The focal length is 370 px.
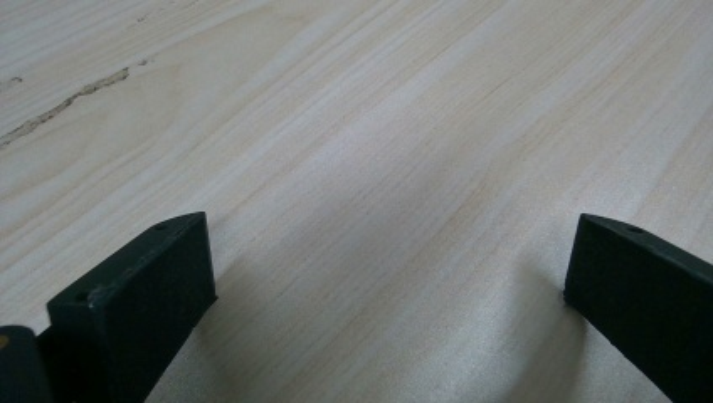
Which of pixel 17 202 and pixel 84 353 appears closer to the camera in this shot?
pixel 84 353

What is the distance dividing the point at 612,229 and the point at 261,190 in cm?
9.0

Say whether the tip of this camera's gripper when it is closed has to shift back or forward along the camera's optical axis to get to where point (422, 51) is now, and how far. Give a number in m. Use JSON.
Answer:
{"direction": "forward", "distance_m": 0.025}

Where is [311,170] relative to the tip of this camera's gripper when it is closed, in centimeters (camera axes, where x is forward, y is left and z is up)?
(0.1, 2.4, 1.7)

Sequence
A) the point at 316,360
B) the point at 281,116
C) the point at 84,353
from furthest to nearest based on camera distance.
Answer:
1. the point at 281,116
2. the point at 316,360
3. the point at 84,353

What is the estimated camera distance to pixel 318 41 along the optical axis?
0.141m

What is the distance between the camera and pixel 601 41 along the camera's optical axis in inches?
5.59

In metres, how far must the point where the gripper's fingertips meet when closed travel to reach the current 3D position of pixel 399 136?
0.030

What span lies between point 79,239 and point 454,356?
109mm

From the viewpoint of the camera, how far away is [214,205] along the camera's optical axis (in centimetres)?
10.9

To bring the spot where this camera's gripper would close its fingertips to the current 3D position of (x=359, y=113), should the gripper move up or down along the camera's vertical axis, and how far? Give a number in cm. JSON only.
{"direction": "up", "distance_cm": 3.8}

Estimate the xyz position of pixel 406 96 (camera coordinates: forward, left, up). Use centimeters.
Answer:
(12.8, -1.7, 3.7)

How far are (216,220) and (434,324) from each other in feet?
0.224

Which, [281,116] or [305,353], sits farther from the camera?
[281,116]

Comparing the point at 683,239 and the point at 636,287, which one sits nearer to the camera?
the point at 636,287

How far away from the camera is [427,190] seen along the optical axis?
0.367ft

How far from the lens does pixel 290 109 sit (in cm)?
12.5

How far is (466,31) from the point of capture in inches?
5.66

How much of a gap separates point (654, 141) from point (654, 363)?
0.285ft

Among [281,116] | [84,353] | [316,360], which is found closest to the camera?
[84,353]

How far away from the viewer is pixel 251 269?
10.1 centimetres

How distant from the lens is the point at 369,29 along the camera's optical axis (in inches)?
5.66

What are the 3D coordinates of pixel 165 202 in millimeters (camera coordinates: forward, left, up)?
(110, 58, 0)

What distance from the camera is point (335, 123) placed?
0.123m

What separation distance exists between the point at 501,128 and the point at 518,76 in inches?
1.03

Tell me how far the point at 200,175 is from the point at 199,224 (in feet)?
0.135

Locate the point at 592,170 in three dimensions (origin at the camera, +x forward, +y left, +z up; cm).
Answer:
(11.5, -7.5, 1.0)
